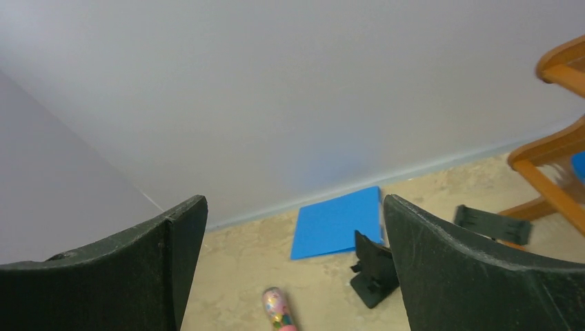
the point at (x=10, y=202) distance from lens = 61 centimeters
more distant: the point at (x=232, y=272) or the point at (x=341, y=14) = the point at (x=232, y=272)
the point at (x=492, y=275) / the point at (x=232, y=272) distance = 78 centimeters
the point at (x=492, y=275) depth from viewpoint = 7 centimeters
